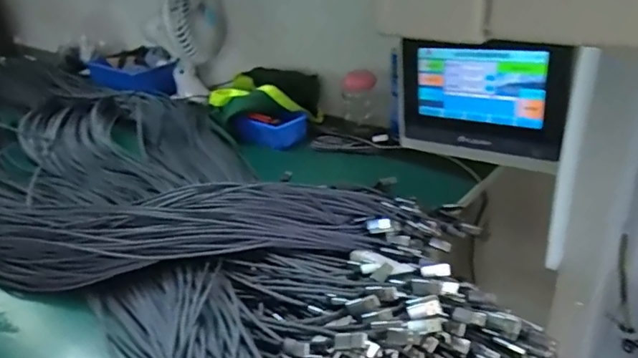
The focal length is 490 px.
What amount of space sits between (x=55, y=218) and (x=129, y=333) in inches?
9.16

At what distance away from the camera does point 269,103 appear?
103.3 centimetres

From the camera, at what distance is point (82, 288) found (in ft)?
2.109

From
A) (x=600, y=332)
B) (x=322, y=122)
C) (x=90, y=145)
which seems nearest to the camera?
(x=600, y=332)

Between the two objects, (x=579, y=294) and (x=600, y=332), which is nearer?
(x=579, y=294)

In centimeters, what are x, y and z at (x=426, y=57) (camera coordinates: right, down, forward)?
(13.6, -15.4, 62.5)

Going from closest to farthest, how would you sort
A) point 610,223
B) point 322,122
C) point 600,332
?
point 610,223, point 600,332, point 322,122

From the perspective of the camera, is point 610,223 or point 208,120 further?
point 208,120

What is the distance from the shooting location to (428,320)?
43.3 cm

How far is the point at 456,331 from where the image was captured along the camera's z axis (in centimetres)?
44.9

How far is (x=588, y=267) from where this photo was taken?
53.4 cm

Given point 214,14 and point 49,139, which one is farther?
point 214,14

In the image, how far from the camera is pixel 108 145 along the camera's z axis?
1021mm

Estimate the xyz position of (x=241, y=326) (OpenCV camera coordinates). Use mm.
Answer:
(-77, 146, 489)

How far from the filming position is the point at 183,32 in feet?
3.874

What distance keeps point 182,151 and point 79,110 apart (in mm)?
296

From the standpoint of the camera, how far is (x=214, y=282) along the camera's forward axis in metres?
0.548

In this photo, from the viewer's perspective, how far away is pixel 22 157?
103.2 cm

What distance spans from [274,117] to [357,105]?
17.5cm

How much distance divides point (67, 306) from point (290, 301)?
30.2cm

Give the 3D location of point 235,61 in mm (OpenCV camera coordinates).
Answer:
(-305, -431, 1805)

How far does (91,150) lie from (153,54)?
0.596 m

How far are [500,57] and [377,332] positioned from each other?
1.122ft
